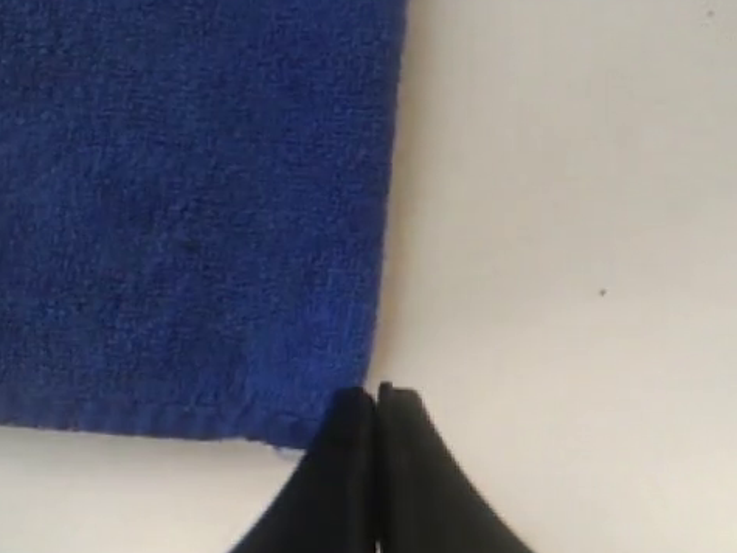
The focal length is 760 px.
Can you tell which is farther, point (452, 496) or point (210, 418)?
point (210, 418)

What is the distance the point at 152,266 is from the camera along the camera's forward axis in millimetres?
149

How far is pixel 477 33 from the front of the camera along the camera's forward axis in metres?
0.15

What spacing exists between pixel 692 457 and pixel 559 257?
5.2cm

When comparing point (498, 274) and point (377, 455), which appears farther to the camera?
point (498, 274)

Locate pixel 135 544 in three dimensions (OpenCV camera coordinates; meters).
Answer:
(-0.045, 0.051, 0.150)

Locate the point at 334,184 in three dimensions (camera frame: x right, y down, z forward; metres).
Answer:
(-0.007, -0.018, 0.151)

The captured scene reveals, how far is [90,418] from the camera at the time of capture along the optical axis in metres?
0.15

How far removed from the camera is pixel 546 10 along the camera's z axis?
15.4cm

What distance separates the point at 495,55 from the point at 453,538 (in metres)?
0.10

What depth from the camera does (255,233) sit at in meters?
0.15

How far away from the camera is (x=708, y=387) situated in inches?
6.51

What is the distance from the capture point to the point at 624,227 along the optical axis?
16.0cm

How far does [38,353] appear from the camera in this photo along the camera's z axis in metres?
0.15

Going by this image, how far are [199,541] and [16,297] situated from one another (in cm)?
5.9

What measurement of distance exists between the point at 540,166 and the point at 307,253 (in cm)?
5.1

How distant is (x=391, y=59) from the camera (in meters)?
0.15

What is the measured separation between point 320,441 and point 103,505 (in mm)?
70

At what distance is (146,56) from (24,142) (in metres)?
0.03

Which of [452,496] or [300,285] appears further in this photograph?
[300,285]

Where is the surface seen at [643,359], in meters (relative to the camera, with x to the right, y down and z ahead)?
(0.058, 0.017, 0.163)
